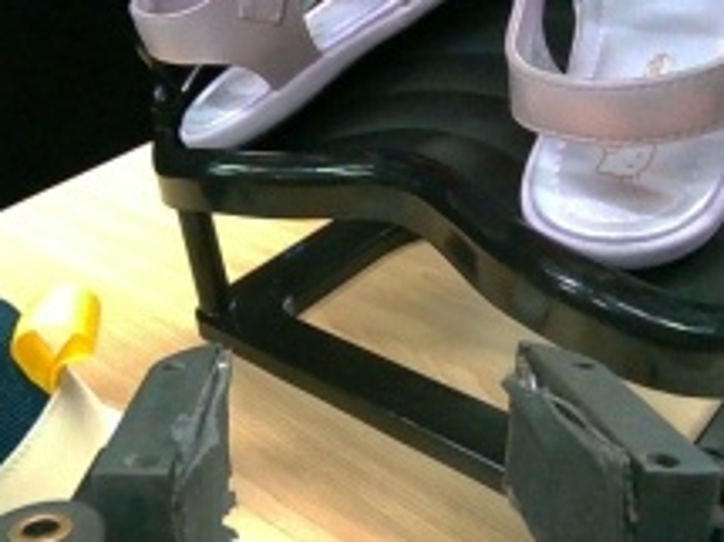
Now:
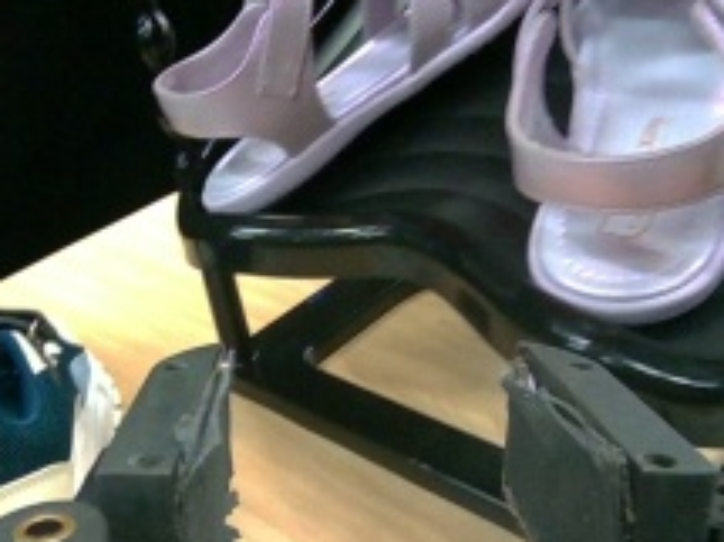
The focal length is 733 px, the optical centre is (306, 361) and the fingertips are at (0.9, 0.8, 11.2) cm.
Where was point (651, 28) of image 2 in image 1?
out of view
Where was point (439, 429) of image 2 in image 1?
[421, 383]
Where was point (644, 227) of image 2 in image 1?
[644, 166]
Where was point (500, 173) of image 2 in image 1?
[492, 111]
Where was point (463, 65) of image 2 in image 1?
out of view
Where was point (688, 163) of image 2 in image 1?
[698, 89]
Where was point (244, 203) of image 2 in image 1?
[224, 137]
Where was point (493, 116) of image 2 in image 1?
[487, 48]
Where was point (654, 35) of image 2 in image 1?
out of view
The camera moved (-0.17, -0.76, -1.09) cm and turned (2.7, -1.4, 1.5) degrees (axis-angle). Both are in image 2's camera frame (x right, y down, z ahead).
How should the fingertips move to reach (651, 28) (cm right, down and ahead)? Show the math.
In image 1: out of view, so can't triangulate
Depth by eye ≈ 23.2 cm
Right of the camera ≈ 11.0 cm
Down from the camera ≈ -10.7 cm
From the fingertips = (right, down, depth) − fingertips = (11.0, -10.7, 23.2) − (0.9, 0.8, 11.2) = (10.1, -11.5, 12.0) cm
Between the fingers? no
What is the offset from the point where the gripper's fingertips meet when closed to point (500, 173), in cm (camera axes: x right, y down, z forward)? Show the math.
In image 1: (492, 111)
Lens distortion: small
Corrected for the turn = (492, 111) rotated by (-2.7, 1.4, -1.5) degrees = (502, 143)
Disparity in y = 143 − 173 = -30 px
Pixels from centre = 143 − 361 = -218 px
Depth = (focal length × move down − pixels from centre × move ahead) ÷ disparity = (733 × (-0.76) − (-218) × (-1.09)) ÷ (-30) = (-557.08 − 237.62) ÷ (-30) = -794.7 ÷ (-30) = 26.5 cm
Right of the camera = (x − centre x) × depth ÷ focal length = (500 − 306) × 26.5 ÷ 733 = 7.0 cm
Down from the camera = (y − centre y) × depth ÷ focal length = (173 − 361) × 26.5 ÷ 733 = -6.8 cm
From the fingertips = (right, down, depth) − fingertips = (7.0, -6.8, 26.5) − (0.9, 0.8, 11.2) = (6.1, -7.6, 15.3) cm
Between the fingers? no
